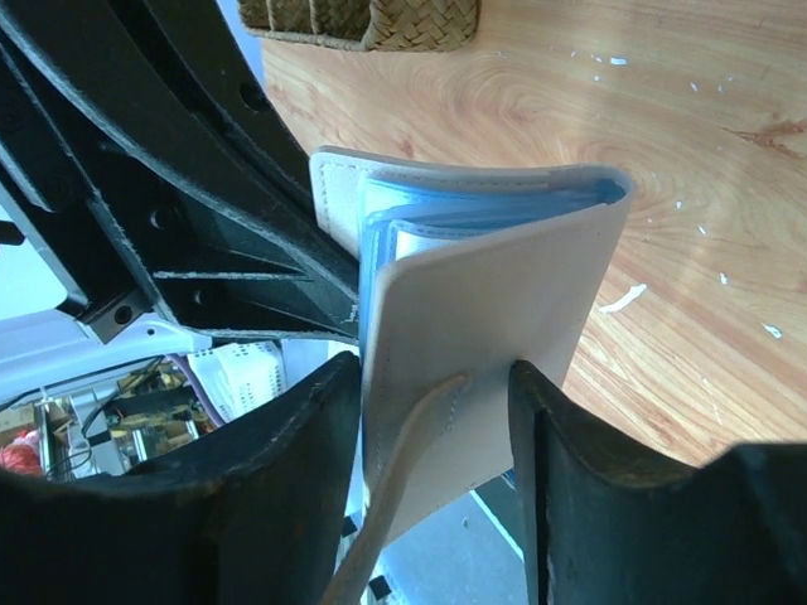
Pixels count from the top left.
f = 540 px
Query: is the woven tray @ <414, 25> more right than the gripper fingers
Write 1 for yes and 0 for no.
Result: 0
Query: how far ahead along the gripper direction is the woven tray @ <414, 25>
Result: 19.8 centimeters more.
